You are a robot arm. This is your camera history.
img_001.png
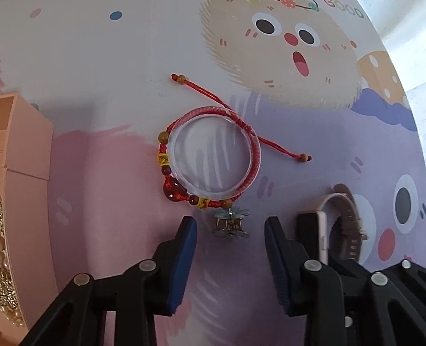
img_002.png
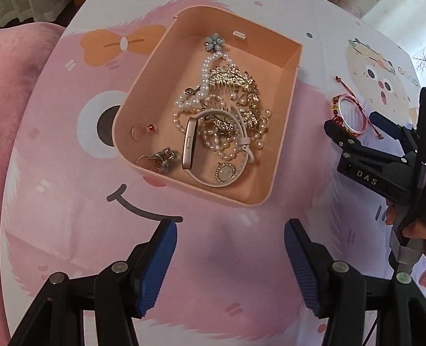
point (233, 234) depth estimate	20 cm
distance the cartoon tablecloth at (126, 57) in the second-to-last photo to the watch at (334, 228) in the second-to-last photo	20 cm
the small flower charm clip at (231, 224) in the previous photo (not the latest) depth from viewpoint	14 cm
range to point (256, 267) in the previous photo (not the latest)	14 cm
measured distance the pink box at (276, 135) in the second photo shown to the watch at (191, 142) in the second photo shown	7 cm
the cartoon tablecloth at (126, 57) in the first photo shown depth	14 cm
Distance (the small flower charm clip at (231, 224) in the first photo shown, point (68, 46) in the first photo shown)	18 cm
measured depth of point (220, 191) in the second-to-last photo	14 cm
